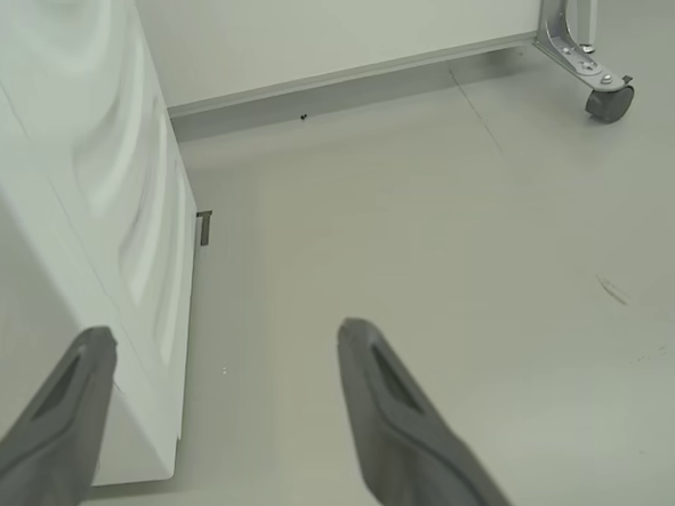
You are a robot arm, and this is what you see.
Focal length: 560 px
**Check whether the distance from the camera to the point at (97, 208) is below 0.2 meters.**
No.

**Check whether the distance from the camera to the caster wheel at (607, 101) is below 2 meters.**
Yes.

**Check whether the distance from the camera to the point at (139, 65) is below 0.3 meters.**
No.

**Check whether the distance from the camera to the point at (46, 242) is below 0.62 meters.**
Yes.

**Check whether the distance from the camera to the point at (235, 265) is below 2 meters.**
Yes.

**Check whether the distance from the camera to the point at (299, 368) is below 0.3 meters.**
No.

